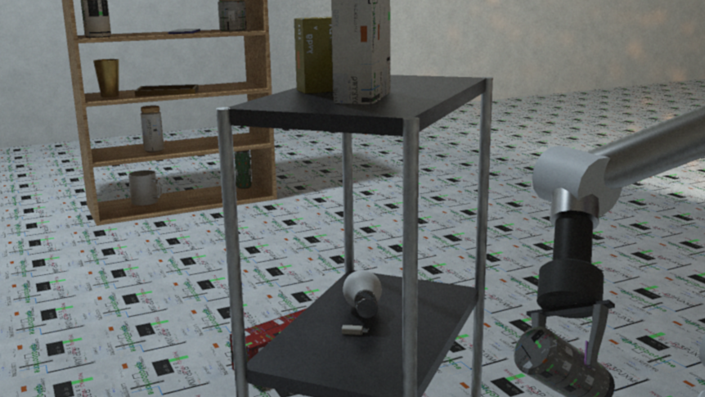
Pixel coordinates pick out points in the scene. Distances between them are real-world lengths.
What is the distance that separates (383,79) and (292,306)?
95.1 cm

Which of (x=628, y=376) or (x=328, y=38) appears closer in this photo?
(x=328, y=38)

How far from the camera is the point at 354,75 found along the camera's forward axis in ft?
2.241

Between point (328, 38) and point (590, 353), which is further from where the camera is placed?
point (590, 353)

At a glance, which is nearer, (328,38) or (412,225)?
(412,225)

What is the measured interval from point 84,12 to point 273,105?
5.204ft

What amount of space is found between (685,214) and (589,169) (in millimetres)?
1353

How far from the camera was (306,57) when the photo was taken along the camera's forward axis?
755 millimetres

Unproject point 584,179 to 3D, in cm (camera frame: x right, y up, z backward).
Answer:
(32.1, 2.6, -100.2)

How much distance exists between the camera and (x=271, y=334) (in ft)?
4.294

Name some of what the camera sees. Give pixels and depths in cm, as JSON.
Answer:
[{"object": "plug", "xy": [353, 330], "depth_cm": 82.5}, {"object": "bulb", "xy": [363, 292], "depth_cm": 85.2}, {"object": "jar", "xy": [562, 367], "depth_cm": 87.4}]

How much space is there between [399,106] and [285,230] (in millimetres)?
1447

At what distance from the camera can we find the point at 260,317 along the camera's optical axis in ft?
5.063

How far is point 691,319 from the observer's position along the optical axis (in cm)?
150.0

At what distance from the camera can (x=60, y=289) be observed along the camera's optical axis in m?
1.705

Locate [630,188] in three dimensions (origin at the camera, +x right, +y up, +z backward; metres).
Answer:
(0.944, 0.033, -2.459)

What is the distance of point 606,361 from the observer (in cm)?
134.0

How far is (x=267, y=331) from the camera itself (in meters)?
1.322
